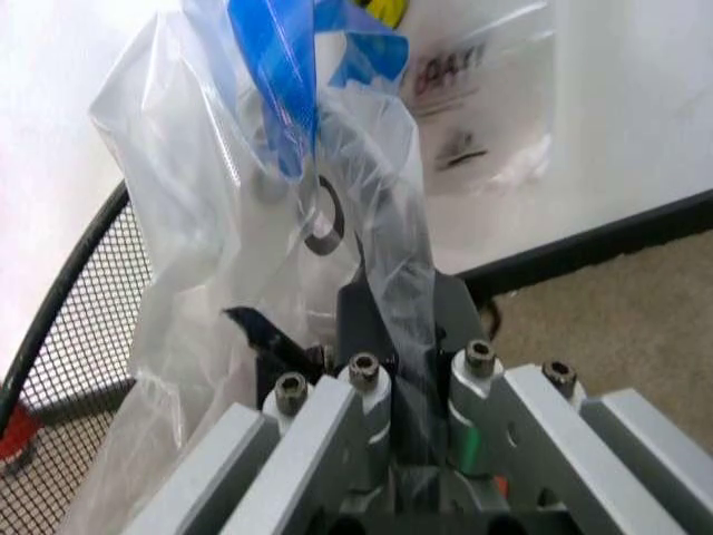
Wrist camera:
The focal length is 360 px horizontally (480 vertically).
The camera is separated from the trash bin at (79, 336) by 60.1 cm.
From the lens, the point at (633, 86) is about 39.5 cm away.
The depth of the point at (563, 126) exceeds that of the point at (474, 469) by 32.5 cm.
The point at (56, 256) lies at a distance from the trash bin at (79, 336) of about 13.7 cm.
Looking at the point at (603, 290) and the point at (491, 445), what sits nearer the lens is the point at (491, 445).
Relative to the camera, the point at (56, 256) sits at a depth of 51.0 cm.
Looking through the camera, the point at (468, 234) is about 49.1 cm away.
